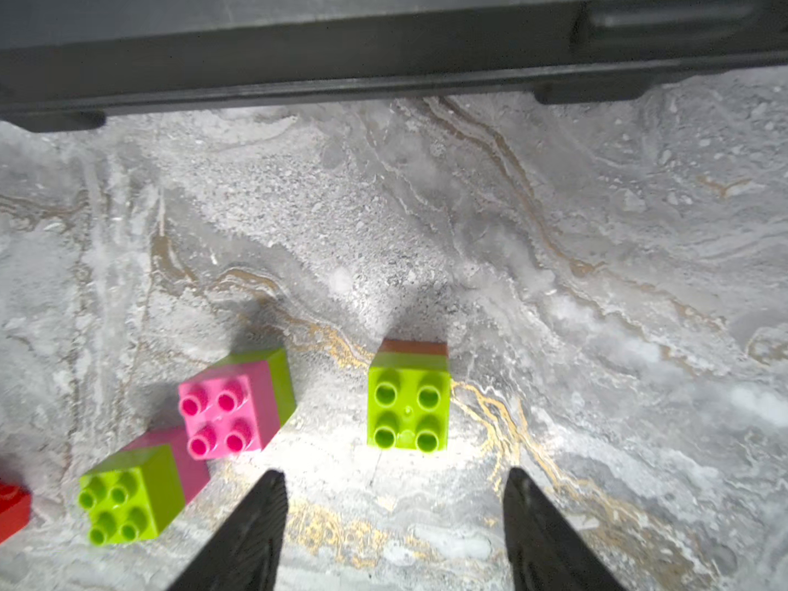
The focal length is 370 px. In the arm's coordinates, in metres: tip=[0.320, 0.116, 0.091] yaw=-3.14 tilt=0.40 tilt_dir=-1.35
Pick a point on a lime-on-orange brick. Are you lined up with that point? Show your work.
Lime-on-orange brick: pixel (409, 407)
Where the gripper would land: (409, 414)
Gap right in the picture ≈ 0.000 m
Gap up in the picture ≈ 0.002 m
Picture right, in the arm's axes = (cos(yaw), sin(yaw)) = (cos(-3.14), sin(-3.14)) = (-1.000, -0.002)
Picture up, in the arm's axes = (-sin(yaw), cos(yaw)) = (0.002, -1.000)
Move = gap right · picture right + gap up · picture up = 0.000 · (-1.000, -0.002) + 0.002 · (0.002, -1.000) = (0.000, -0.002) m
Target = tip + move = (0.320, 0.116) + (0.000, -0.002) = (0.320, 0.114) m
Length of the move = √(0.000² + (-0.002)²) = 0.002 m
Lined up (within 0.02 m)? 0.002 < 0.02, so yes
